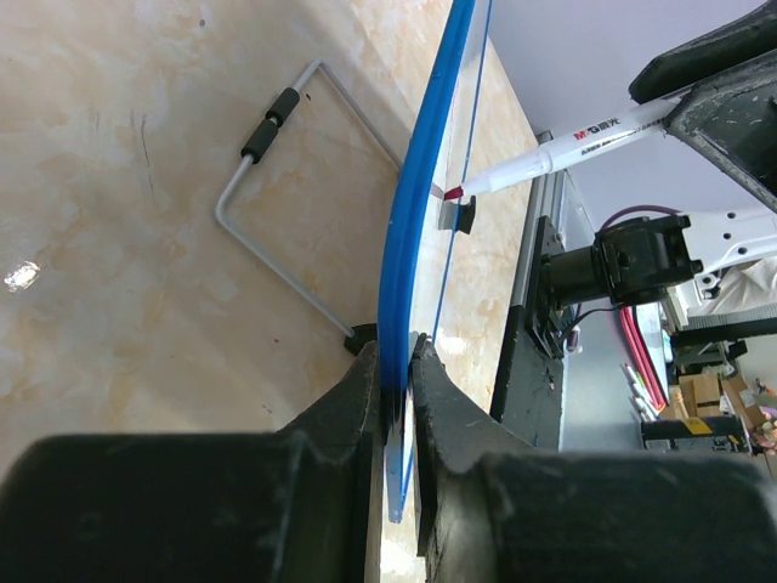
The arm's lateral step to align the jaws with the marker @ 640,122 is 7.7cm right.
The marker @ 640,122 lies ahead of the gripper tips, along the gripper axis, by 5.7cm.
